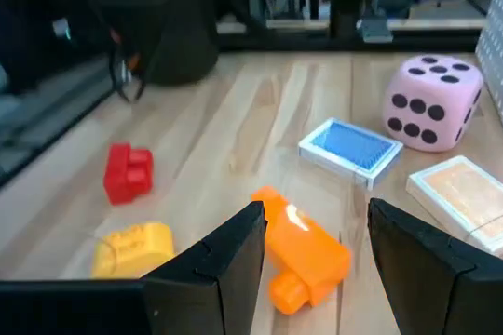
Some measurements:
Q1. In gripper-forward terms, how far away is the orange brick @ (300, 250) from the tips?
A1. 84 mm in the pointing direction.

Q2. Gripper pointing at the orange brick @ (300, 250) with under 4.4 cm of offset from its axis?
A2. no

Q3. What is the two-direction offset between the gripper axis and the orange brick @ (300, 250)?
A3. You'd move 6 mm to the left and 76 mm down.

